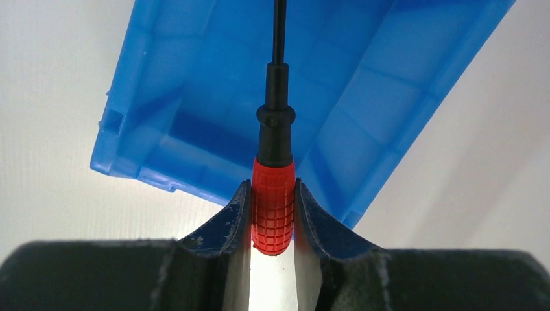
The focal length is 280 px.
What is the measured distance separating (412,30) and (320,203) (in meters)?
0.130

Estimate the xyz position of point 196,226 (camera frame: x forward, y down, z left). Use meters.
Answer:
(0.297, 0.075, 0.086)

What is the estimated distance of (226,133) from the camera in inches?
10.18

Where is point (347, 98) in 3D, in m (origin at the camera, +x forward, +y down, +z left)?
(0.236, -0.048, -0.059)

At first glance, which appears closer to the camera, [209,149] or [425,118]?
[425,118]

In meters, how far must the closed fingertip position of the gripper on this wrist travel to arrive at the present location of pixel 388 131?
0.074

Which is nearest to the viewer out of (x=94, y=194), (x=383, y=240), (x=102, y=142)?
(x=102, y=142)

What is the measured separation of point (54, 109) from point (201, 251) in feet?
0.842

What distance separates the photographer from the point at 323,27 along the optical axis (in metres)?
0.228

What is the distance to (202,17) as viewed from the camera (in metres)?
0.204

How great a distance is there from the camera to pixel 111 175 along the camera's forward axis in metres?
0.156

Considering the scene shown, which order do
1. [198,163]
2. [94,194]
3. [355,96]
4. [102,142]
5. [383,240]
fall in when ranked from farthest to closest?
[383,240] → [94,194] → [198,163] → [355,96] → [102,142]

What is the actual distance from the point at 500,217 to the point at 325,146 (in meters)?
0.238

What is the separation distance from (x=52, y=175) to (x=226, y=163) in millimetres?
169

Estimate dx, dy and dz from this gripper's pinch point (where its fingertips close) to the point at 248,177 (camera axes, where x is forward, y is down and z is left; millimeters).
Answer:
(113, 3, 26)

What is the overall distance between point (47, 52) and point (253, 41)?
0.168 meters

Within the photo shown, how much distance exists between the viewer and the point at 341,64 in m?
0.240

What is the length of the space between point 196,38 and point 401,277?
8.62 inches

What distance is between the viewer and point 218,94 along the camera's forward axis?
0.803 feet

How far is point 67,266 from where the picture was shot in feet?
0.105

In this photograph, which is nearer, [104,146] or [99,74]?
[104,146]

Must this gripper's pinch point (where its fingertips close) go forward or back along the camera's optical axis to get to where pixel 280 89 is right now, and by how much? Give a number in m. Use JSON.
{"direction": "back", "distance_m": 0.038}

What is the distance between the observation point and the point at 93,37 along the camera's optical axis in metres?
0.222

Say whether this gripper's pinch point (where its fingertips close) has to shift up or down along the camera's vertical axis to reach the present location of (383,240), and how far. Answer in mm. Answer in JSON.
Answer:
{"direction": "down", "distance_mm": 79}

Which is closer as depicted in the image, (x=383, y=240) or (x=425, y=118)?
(x=425, y=118)

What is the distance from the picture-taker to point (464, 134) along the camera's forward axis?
10.66 inches

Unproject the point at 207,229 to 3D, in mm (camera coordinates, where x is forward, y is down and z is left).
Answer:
(85, 22, 21)
